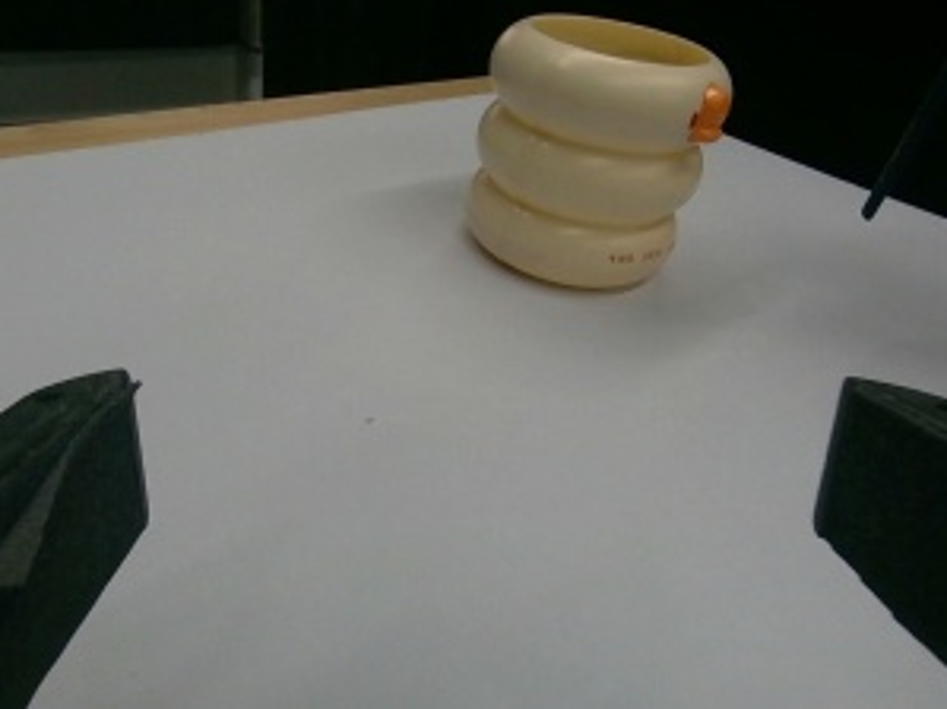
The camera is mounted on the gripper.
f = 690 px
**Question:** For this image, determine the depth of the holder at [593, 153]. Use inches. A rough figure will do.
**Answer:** 11 in

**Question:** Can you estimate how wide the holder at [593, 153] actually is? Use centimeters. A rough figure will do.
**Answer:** 10 cm

